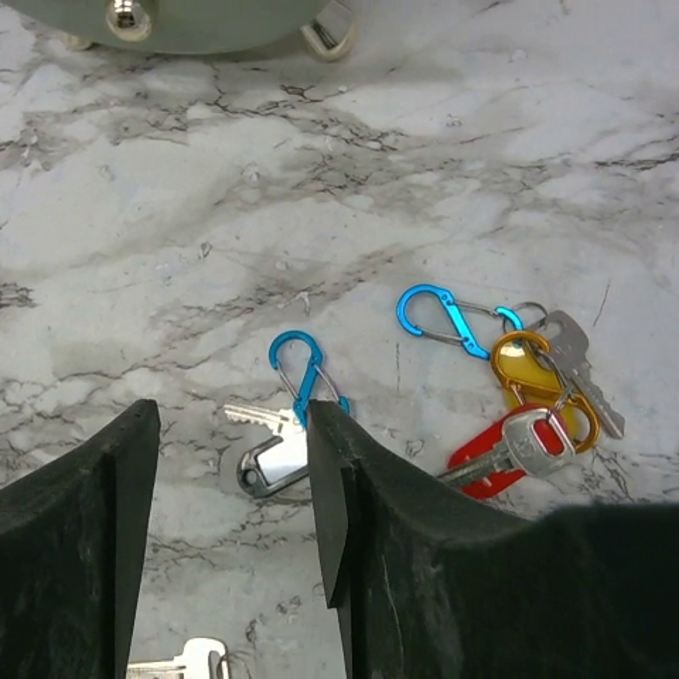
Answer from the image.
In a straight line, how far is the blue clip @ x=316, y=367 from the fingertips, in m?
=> 0.101 m
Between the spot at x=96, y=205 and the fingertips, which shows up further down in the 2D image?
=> the fingertips
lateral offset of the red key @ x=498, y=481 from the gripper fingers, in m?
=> 0.101 m right
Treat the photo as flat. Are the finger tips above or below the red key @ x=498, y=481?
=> above
